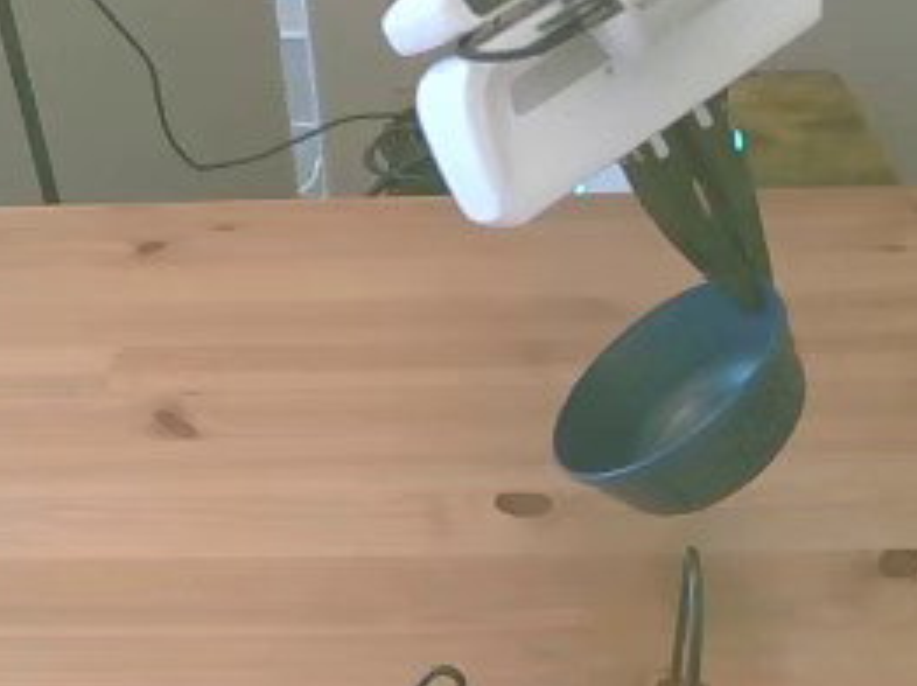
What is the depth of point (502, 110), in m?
0.563
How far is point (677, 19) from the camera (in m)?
0.598
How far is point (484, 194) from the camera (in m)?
0.560
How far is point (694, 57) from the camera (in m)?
0.601
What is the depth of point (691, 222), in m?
0.607
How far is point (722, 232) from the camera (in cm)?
61.3
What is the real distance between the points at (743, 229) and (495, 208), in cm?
12.5
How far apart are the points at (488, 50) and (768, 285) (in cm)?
17.2
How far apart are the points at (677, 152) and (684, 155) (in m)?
0.004
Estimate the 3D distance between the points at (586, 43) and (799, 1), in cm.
11.2
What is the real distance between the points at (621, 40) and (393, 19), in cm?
9.7
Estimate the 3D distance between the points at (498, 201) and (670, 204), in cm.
9.0
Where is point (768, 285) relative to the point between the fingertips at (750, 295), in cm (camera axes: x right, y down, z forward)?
0.6, -0.5, -0.9
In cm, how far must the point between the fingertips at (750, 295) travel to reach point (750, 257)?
2.1
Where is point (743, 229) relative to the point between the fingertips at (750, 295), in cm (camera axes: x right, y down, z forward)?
-0.6, -3.0, -1.4
